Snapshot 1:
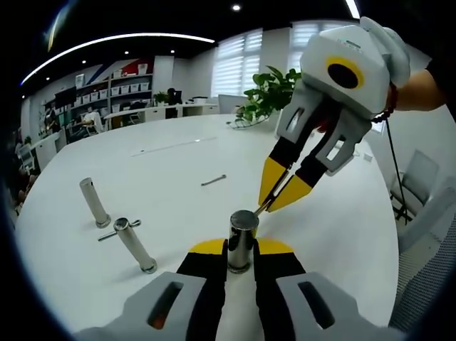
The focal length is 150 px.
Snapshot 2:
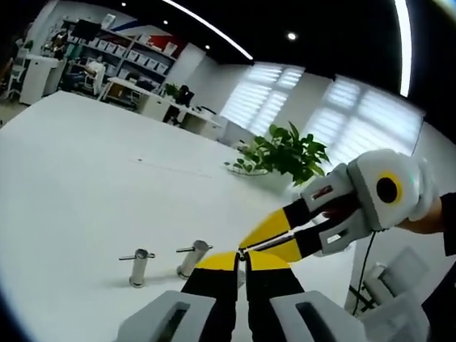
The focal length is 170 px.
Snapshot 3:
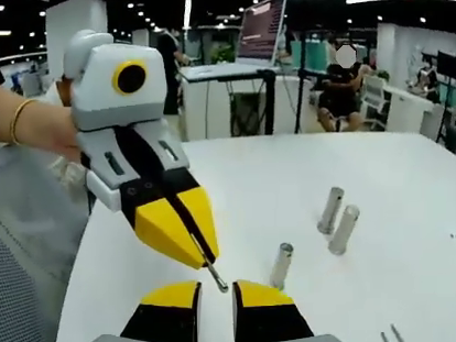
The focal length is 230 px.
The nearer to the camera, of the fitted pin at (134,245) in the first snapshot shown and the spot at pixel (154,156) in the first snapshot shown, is the fitted pin at (134,245) in the first snapshot shown.
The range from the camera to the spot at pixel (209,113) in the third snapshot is 6.6ft.
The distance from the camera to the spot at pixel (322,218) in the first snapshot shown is 0.6ft.
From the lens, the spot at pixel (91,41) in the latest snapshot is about 0.4ft away.
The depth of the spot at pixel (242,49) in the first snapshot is 9.1ft.
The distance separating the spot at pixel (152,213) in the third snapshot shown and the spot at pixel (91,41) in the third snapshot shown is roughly 0.4ft.
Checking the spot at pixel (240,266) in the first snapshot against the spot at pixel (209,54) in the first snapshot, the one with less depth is the spot at pixel (240,266) in the first snapshot.
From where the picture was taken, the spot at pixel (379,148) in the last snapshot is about 1.9ft away.
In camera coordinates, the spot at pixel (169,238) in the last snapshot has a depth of 0.4ft.
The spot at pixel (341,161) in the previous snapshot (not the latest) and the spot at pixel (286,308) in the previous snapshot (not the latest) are 8.5ft apart.
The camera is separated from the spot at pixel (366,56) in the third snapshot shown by 15.1ft.
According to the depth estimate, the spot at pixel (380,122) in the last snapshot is 10.0ft from the camera.
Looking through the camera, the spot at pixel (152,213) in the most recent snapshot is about 0.4ft away.
